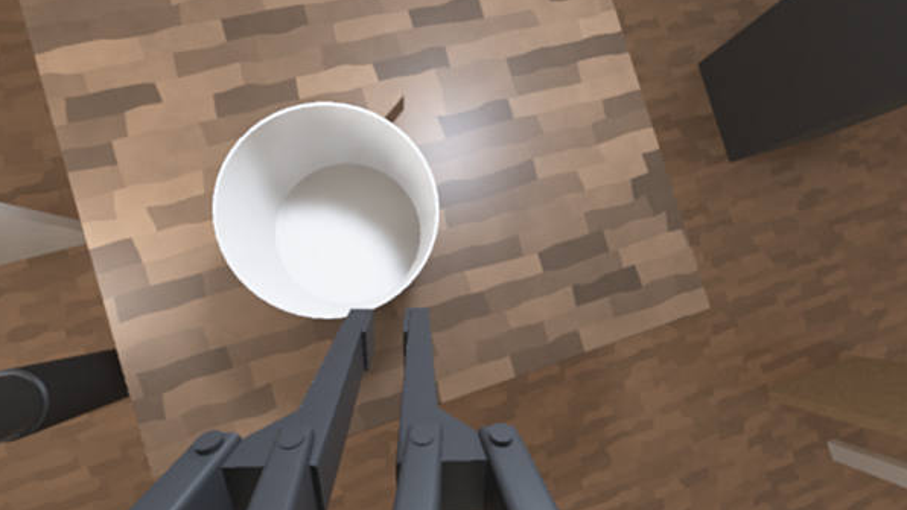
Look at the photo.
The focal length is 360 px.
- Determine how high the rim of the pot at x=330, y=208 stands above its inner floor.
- 6.0 inches
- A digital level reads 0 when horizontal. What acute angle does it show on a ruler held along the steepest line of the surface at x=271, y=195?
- 86°
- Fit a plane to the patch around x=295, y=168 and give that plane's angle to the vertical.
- 4°
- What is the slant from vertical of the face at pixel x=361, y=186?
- 90°
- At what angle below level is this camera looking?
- 79°
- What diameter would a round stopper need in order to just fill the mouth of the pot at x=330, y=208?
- 8.9 inches
